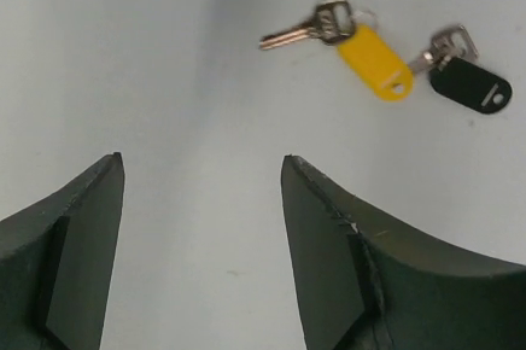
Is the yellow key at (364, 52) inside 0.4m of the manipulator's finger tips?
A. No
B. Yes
B.
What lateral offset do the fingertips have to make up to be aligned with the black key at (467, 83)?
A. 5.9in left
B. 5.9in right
B.
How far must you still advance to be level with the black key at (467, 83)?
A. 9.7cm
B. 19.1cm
A.
